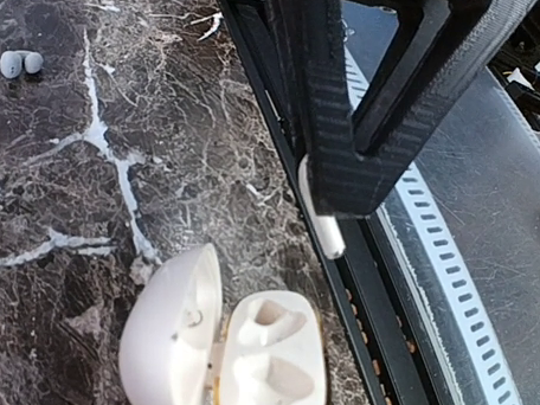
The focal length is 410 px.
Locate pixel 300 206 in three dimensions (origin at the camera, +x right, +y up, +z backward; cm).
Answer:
(1.8, -0.2, -24.0)

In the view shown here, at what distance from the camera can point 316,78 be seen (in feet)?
0.279

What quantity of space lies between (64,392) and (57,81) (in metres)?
0.175

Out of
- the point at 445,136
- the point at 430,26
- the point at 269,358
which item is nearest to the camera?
the point at 269,358

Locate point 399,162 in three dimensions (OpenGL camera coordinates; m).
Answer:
(0.031, 0.010, -0.094)

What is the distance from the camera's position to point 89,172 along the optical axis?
192 mm

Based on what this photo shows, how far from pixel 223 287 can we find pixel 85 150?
10.1cm

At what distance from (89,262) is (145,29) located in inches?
7.47

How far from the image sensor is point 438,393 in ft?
0.675

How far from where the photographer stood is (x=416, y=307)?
23.4cm

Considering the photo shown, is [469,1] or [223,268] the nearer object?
[469,1]

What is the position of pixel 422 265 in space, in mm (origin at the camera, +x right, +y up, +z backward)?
(99, -41, -251)

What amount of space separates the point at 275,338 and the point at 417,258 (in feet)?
0.618

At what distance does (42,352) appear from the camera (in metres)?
0.137

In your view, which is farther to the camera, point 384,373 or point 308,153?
point 384,373

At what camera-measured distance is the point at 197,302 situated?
3.30 inches

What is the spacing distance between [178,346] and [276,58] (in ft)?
0.964

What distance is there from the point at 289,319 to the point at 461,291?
21.1cm

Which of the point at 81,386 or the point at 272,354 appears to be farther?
the point at 81,386

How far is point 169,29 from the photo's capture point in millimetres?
286

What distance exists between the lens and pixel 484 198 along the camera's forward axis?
341 mm

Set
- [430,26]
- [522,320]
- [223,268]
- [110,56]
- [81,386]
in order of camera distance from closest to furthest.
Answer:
[430,26] → [81,386] → [223,268] → [110,56] → [522,320]

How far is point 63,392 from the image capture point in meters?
0.132
